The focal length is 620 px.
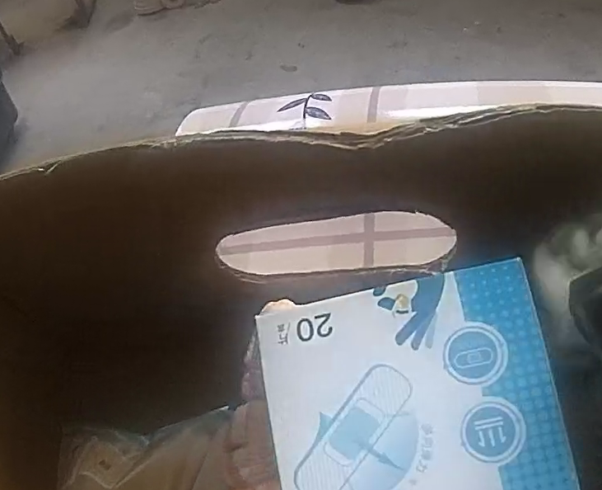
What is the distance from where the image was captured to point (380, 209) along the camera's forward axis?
17.2cm

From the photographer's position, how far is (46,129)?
1.03 metres

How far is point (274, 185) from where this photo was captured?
165 millimetres

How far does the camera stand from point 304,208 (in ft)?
0.56

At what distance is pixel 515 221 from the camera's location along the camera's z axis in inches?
6.68

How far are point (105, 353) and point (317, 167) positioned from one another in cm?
13.9

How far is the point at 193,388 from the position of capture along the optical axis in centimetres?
23.2

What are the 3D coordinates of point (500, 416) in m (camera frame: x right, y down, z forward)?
(0.039, 0.033, 0.113)

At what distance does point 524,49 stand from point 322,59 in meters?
0.32

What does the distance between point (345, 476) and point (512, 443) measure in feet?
0.11

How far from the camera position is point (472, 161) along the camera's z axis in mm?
152

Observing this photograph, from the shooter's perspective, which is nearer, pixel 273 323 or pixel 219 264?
pixel 273 323

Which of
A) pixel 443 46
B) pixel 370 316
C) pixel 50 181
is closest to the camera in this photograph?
pixel 370 316

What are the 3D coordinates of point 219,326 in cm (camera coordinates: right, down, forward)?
(-3.0, 2.9, 22.6)

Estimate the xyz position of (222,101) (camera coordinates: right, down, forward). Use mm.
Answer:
(-129, -227, 959)

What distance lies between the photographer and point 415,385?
12.0 centimetres

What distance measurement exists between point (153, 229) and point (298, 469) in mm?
92

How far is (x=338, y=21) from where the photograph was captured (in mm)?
1026

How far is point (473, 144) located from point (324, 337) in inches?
2.39

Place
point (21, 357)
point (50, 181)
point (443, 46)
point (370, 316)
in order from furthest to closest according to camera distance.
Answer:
point (443, 46)
point (21, 357)
point (50, 181)
point (370, 316)

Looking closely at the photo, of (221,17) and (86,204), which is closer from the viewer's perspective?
(86,204)

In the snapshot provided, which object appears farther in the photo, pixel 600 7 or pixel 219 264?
pixel 600 7

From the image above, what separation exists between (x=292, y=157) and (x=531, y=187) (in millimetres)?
64
